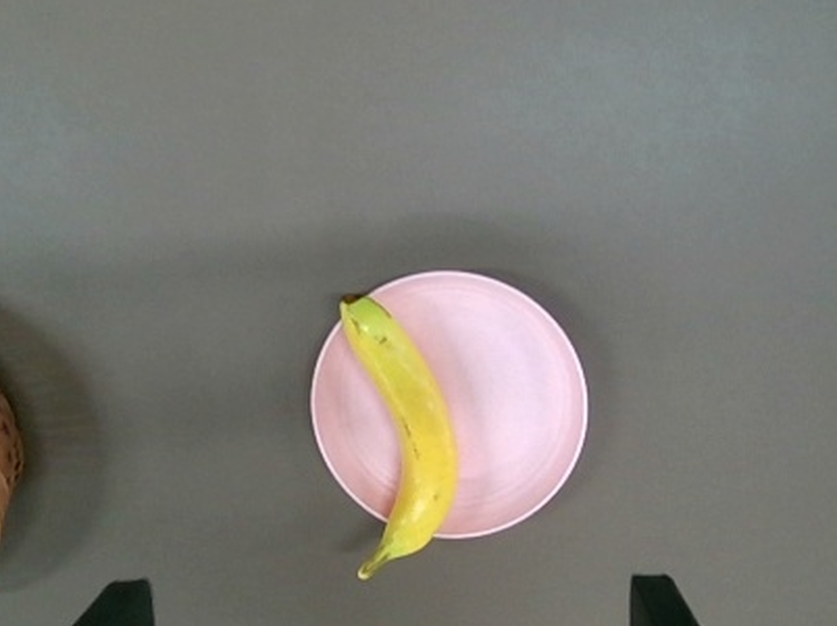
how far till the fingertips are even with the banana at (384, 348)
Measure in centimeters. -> roughly 38.8cm
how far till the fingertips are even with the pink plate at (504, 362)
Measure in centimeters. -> roughly 41.6cm
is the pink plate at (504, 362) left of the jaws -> no
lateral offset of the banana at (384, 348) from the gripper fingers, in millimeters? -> left by 28mm
